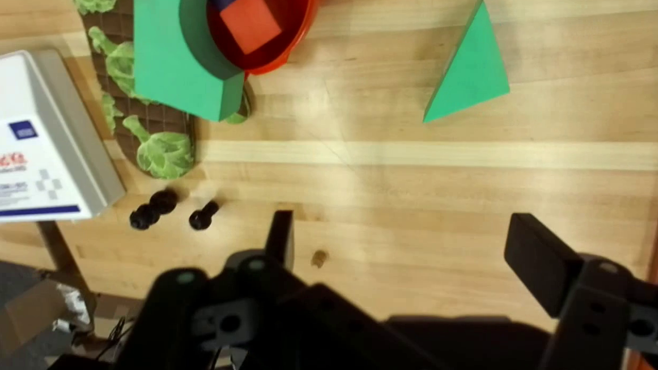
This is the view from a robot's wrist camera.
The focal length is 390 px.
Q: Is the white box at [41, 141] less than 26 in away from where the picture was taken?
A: yes
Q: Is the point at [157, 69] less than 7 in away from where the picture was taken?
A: no
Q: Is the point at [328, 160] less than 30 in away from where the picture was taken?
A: yes
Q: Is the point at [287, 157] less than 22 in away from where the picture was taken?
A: yes
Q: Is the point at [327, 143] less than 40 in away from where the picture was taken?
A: yes
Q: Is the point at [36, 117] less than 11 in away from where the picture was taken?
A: no
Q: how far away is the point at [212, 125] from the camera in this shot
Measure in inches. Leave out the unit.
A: 17.8
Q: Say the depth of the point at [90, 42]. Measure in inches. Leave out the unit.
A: 16.6
